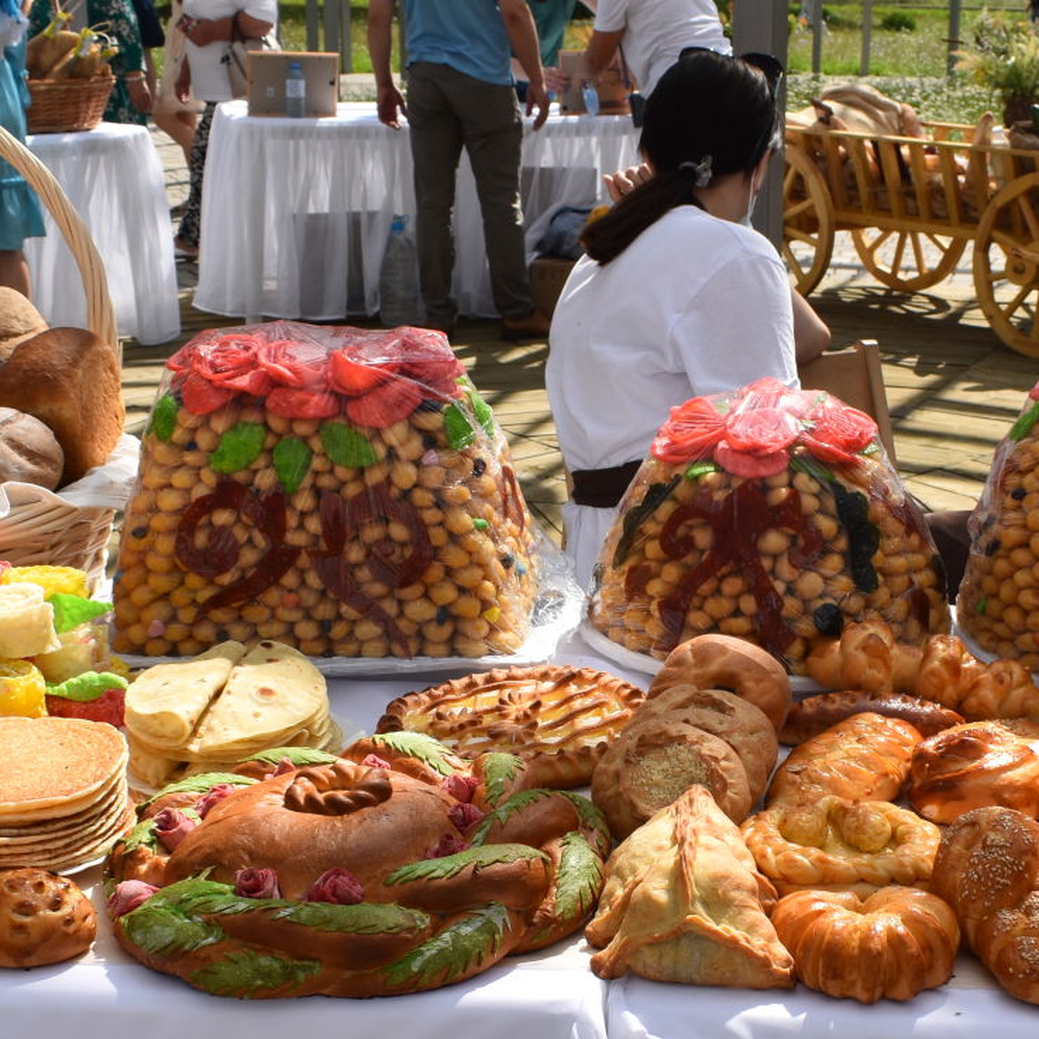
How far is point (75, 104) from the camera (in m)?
6.684
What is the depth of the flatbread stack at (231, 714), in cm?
185.1
